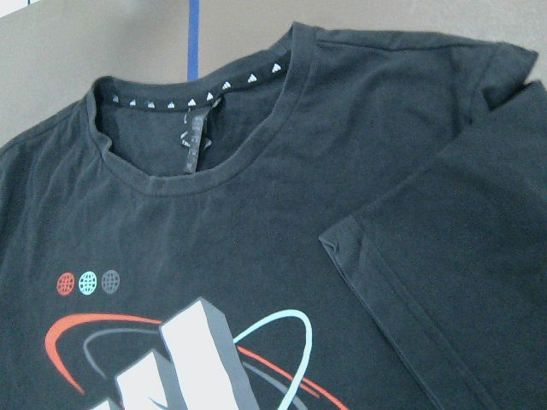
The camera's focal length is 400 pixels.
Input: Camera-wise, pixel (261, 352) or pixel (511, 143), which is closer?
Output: The closer one is pixel (511, 143).
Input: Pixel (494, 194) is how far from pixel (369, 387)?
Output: About 12.5 centimeters, straight-line.
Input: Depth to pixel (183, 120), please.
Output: About 31.5 centimeters from the camera.
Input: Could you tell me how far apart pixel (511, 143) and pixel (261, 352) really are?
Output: approx 18.6 centimeters
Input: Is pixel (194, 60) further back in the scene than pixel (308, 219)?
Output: Yes
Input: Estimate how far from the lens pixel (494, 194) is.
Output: Roughly 20.5 centimeters.
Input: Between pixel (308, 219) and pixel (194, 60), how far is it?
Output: 17.2 centimeters
